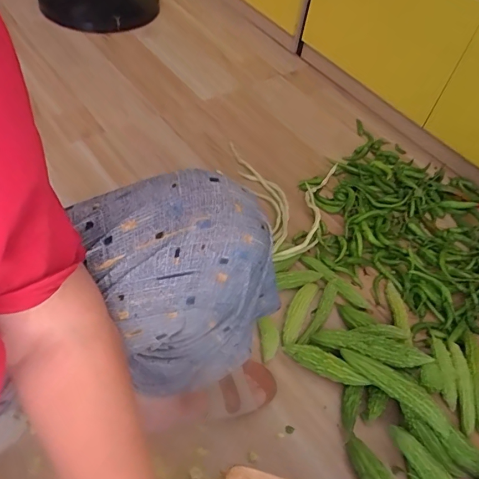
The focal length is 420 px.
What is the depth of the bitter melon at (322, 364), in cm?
73.1
